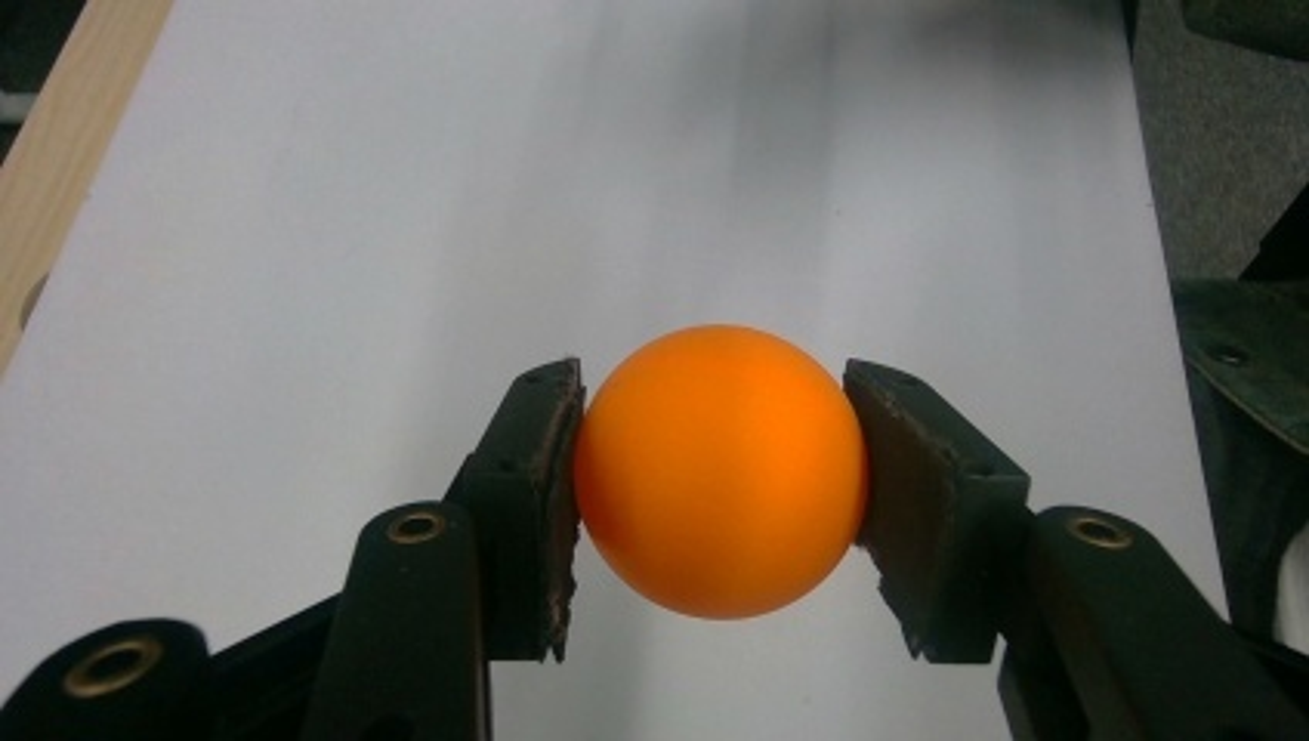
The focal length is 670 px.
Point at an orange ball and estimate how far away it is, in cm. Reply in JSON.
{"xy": [720, 461], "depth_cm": 7.1}
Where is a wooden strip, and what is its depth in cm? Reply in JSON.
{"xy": [47, 174], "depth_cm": 38.6}
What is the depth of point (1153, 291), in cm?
25.1
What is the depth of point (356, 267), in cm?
30.8
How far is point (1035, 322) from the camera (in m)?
0.25
